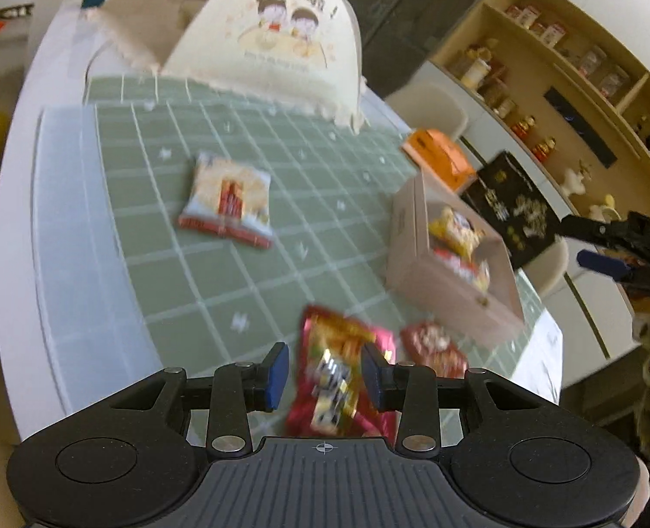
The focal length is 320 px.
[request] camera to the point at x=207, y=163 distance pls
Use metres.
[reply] 0.290 metres
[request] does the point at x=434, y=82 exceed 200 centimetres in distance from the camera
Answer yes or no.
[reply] no
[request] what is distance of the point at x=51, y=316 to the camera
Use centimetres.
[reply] 15.6 centimetres
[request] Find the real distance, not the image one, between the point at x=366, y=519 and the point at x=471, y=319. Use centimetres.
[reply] 36.6 centimetres
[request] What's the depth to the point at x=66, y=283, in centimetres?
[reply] 17.3 centimetres
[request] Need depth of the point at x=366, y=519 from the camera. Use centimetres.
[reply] 4.0 centimetres
